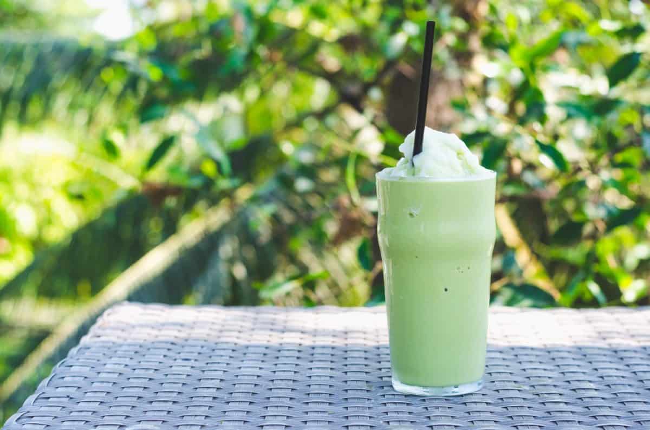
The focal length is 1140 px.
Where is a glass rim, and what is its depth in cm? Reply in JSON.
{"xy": [435, 179], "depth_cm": 79.5}
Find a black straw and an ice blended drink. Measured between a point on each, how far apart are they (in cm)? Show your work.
Black straw: at (423, 88), depth ≈ 78.4 cm
Ice blended drink: at (436, 264), depth ≈ 80.4 cm
Offset in the image plane ≈ 12.2 cm
Depth offset = 80.4 − 78.4 = 2.0 cm
Total distance = √(offset in the image plane² + depth offset²) = √(12.2² + 2.0²) = 12.4 cm
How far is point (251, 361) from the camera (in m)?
0.887
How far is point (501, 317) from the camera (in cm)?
100.7
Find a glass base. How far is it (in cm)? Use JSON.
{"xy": [437, 389], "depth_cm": 81.7}
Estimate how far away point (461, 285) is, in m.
0.812
